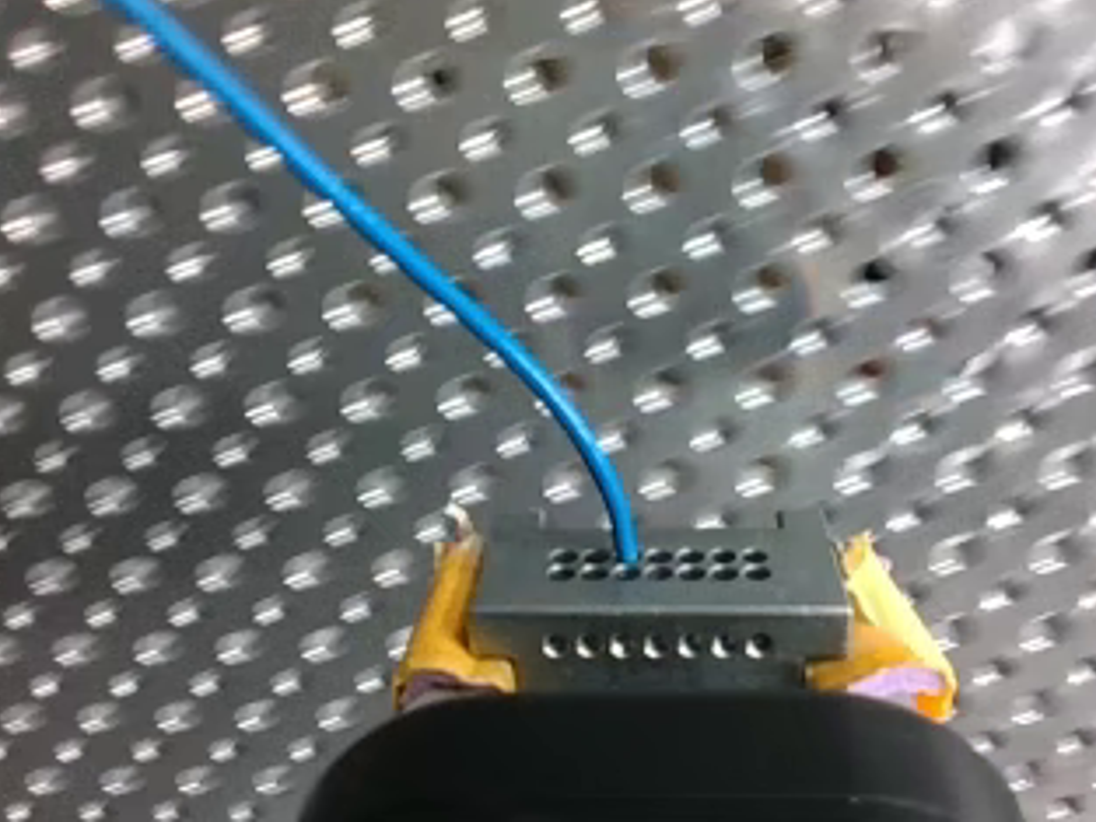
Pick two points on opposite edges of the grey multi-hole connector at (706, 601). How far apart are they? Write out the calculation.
Physical size ≈ 4.3 cm
Edge pixels: (474, 601), (845, 601)
Size in pixels = 845 - 474 = 371 px
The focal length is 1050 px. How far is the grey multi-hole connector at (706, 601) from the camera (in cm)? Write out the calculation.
Distance = focal length × physical size / size in pixels = 1050 × 4.3 / 371 = 12.2 cm
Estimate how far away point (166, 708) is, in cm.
25.5
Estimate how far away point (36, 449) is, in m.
0.225
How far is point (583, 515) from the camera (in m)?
0.224
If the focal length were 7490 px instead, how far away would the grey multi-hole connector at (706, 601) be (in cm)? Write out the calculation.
Distance = focal length × physical size / size in pixels = 7490 × 4.3 / 371 = 86.8 cm
